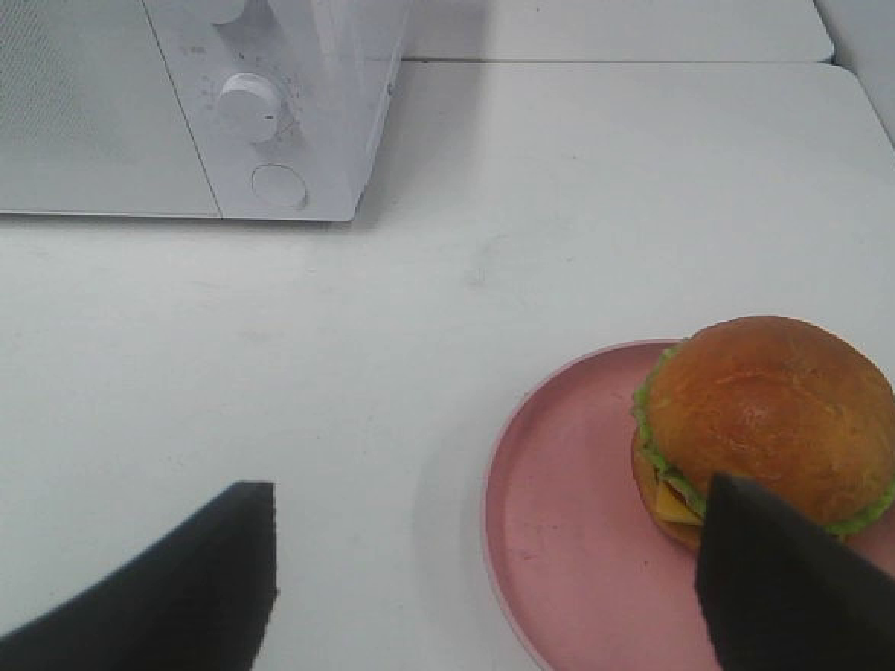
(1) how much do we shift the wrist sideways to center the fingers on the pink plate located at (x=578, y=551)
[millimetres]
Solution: 50 mm right.
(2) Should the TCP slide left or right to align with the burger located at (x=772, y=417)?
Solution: Right.
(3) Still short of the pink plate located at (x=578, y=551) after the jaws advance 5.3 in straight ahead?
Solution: Yes.
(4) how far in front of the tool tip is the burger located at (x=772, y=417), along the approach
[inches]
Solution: ~6.6 in.
